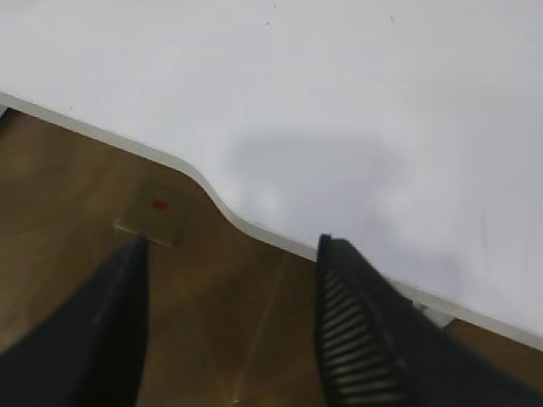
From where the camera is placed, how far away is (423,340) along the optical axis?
0.084 meters

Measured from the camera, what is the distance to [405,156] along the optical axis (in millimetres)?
376

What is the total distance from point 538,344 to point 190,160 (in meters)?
0.225

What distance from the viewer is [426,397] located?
2.76 inches

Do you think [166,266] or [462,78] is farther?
[166,266]

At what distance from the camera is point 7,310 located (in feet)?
3.516

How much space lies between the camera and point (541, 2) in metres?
0.452

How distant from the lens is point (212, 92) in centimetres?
38.5

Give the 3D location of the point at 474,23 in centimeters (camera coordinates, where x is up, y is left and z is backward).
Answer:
(13.6, -15.3, -43.6)

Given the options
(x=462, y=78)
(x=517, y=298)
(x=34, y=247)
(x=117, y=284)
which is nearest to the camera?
(x=117, y=284)

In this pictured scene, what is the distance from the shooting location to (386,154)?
0.374 metres

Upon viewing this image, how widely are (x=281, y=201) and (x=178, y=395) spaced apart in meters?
0.788

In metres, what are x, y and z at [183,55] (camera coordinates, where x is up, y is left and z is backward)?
(0.105, 0.063, -0.398)

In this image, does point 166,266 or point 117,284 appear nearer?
point 117,284

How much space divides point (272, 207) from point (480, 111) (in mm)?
162

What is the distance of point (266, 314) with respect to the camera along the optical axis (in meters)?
1.133

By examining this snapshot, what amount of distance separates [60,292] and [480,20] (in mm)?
921
